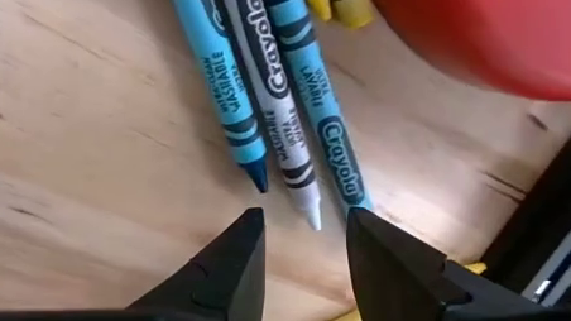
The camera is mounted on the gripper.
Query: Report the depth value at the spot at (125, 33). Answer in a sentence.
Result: The camera is 9.4 centimetres from the spot at (125, 33).
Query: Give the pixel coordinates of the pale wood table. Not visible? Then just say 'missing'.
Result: (12, 154)
